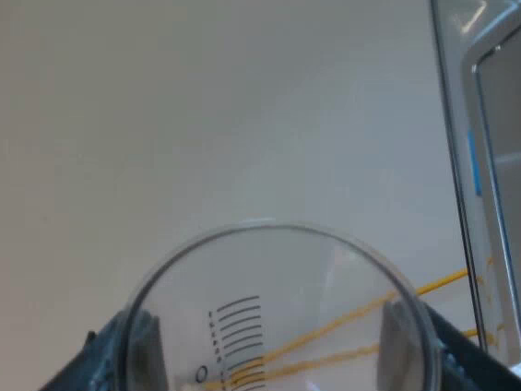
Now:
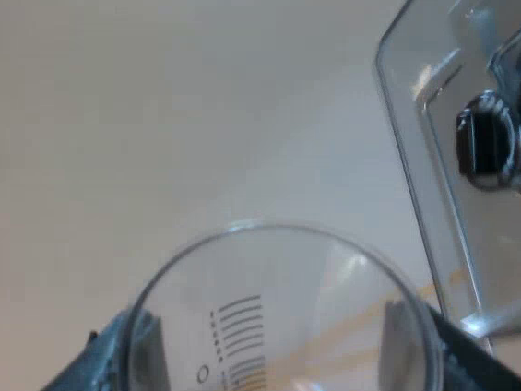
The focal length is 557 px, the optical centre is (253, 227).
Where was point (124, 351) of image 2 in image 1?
on the gripper
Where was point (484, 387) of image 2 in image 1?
on the gripper
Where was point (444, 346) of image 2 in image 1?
on the gripper
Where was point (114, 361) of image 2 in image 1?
on the gripper
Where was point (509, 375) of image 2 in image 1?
on the gripper
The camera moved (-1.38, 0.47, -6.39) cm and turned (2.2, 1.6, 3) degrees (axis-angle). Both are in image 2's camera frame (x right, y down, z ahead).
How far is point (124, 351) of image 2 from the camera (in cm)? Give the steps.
Match in image 1: it moves with the camera, so can't triangulate
Depth ≈ 9.5 cm
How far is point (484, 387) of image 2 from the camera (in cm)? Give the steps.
Match in image 1: it moves with the camera, so can't triangulate
Depth ≈ 8.2 cm
